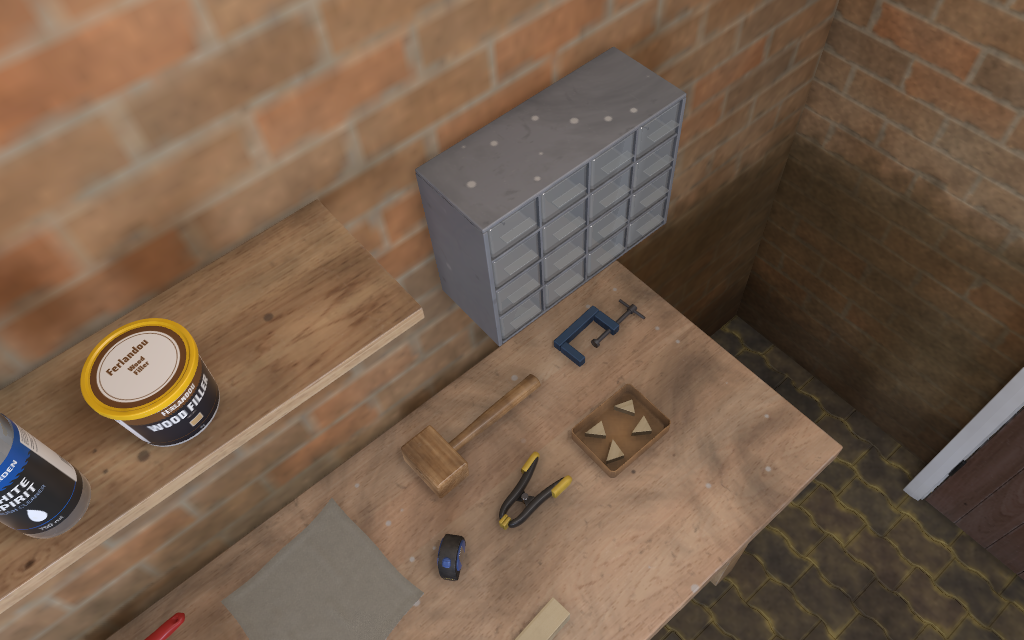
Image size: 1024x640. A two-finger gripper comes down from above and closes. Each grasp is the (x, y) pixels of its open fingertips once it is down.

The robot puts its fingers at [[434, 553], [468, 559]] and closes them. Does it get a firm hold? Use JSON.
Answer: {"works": true}

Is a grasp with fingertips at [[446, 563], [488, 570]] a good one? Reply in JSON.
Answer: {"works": false, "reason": "finger_hits_object"}

